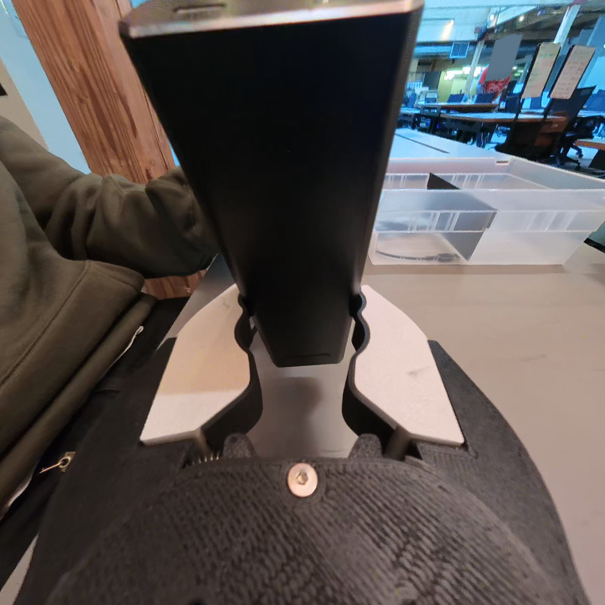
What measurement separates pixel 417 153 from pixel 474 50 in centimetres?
657.7

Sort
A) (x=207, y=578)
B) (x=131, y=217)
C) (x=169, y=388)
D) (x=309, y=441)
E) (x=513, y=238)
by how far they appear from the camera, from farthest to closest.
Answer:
1. (x=513, y=238)
2. (x=131, y=217)
3. (x=309, y=441)
4. (x=169, y=388)
5. (x=207, y=578)

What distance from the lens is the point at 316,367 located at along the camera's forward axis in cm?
21.9

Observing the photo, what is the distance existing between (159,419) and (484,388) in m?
0.230

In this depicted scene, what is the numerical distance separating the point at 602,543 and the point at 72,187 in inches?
18.85

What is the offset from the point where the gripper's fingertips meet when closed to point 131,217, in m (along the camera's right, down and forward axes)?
(-0.187, -0.085, 0.133)

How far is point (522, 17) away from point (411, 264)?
7.601 metres

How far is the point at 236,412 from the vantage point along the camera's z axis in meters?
0.068

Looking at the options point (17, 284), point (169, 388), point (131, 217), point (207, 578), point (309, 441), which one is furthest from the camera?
point (131, 217)

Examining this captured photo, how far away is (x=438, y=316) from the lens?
269 millimetres

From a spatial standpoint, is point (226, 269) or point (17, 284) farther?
point (226, 269)

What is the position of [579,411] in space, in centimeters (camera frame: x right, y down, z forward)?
(20.2, 8.0, 18.6)

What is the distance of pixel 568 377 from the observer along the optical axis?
20.9 cm

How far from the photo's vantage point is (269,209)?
7.1cm

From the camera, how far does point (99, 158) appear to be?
2.321ft

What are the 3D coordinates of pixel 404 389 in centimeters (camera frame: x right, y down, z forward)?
(2.9, 2.5, 7.3)

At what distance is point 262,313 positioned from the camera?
113 millimetres

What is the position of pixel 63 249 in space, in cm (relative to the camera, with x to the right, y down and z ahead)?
(-25.2, -5.6, 26.8)

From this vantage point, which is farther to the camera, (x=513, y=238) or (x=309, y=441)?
(x=513, y=238)

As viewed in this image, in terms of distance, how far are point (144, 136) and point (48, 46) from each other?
0.720 ft

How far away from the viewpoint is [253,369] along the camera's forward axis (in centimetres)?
8.0

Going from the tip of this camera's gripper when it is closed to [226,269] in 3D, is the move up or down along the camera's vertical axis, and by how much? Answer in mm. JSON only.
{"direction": "up", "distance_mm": 37}

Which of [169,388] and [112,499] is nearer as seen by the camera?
[112,499]

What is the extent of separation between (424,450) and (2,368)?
0.792 ft

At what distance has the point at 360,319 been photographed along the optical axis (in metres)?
0.100

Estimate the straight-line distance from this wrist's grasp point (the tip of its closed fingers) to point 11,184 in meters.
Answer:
0.280

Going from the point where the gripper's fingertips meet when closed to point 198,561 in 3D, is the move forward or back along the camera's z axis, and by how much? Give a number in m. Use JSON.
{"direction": "back", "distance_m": 0.104}
